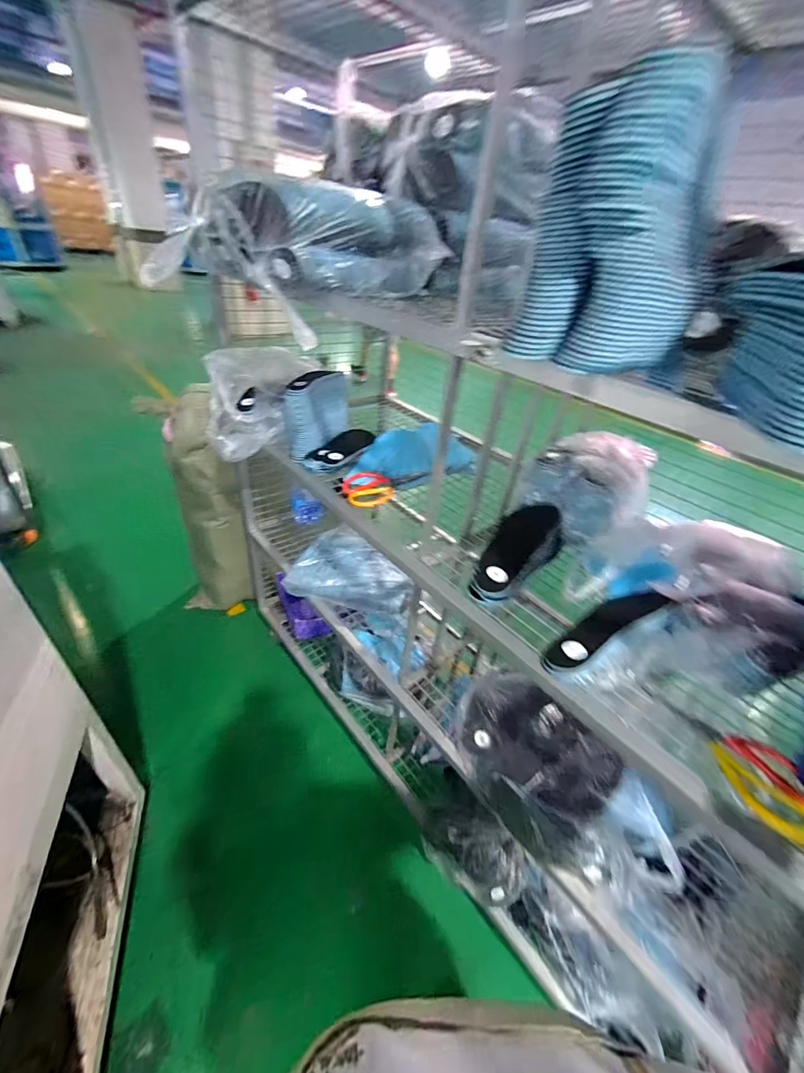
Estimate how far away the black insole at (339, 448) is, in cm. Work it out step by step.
Opposite edges: (310, 470), (371, 432)
Actual span ~ 17.1 cm
Apparent span = sqrt((371 - 310)**2 + (470 - 432)**2) = 72 px
Focal length ~ 410 px
Distance = focal length * actual span / apparent span = 410 * 17.1 / 72 = 97.4 cm
